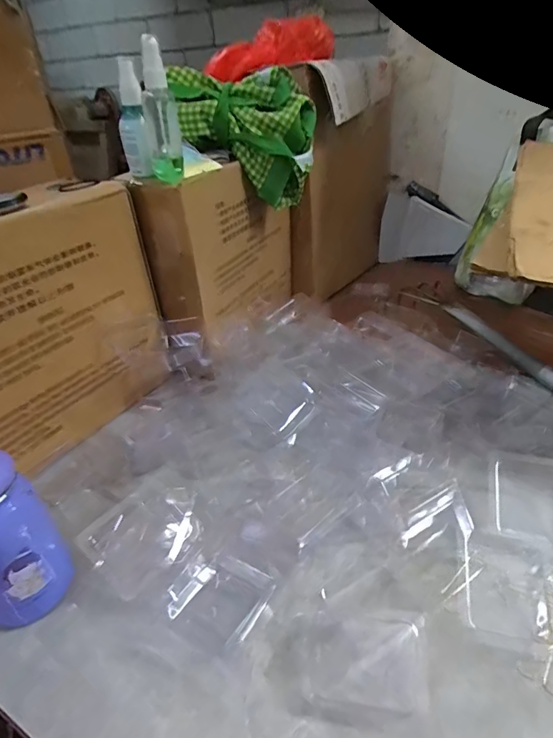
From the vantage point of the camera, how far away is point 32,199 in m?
0.489

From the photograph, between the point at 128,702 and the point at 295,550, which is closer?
the point at 128,702

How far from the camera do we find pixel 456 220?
964mm

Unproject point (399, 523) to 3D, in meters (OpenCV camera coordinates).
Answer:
(0.120, 0.150, 0.435)

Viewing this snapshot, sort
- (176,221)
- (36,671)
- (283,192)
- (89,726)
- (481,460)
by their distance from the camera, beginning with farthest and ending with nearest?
1. (283,192)
2. (176,221)
3. (481,460)
4. (36,671)
5. (89,726)

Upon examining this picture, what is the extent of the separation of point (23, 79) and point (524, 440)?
3.287ft

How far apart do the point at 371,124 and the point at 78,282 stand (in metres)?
0.620

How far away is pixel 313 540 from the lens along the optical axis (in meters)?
0.424

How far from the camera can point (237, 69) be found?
0.690 metres

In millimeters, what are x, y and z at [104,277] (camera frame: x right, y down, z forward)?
(-202, -107, 526)

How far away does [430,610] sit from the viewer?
36.7 cm

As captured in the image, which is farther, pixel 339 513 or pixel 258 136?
pixel 258 136

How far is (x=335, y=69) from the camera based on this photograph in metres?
0.678

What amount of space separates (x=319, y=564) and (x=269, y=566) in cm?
4.5

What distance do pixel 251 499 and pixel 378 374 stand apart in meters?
0.238

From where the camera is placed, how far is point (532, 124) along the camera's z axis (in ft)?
2.446

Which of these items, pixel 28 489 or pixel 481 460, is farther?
pixel 481 460

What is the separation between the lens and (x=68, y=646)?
0.369m

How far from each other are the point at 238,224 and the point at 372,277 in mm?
416

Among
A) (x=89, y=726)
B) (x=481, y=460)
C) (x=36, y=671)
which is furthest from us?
(x=481, y=460)

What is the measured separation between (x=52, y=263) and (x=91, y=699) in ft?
1.303

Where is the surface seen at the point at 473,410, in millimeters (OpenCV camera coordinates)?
(239, 51, 543)

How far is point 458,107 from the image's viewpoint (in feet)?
2.748
